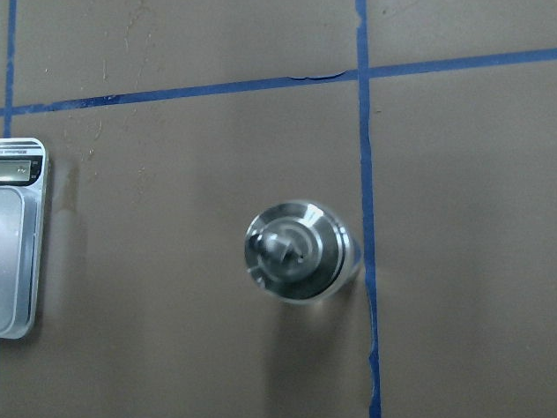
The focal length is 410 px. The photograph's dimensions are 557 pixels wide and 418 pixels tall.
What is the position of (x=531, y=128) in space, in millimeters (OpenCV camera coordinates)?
(214, -68, 342)

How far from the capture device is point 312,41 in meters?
0.390

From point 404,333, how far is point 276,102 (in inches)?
9.45

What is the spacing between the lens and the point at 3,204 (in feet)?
1.331

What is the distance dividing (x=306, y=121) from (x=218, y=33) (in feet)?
0.432

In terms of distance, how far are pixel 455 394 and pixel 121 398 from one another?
0.307m

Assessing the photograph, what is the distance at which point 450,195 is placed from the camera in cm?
35.1

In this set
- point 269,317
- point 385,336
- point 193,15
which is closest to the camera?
point 385,336

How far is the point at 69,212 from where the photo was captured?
1.405ft

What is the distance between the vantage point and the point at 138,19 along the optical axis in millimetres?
433

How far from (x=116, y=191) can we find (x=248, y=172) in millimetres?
141

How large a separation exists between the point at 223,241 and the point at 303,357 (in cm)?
12.9

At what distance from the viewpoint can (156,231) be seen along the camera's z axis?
40.6 centimetres

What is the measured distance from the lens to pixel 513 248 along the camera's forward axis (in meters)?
0.337

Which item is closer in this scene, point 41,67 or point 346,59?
point 346,59

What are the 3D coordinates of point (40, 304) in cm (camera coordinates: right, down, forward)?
(-24.8, 10.0, 42.5)

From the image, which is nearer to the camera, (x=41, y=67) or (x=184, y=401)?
(x=184, y=401)

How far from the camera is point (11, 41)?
0.467 m

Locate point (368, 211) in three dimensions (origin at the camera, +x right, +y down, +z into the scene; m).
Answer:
(0.081, 0.002, 0.364)

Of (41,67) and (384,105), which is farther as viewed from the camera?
(41,67)

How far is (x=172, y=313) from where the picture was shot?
394 millimetres

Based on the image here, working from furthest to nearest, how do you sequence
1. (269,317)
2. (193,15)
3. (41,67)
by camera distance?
(41,67) > (193,15) > (269,317)

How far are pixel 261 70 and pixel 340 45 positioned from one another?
0.079 meters
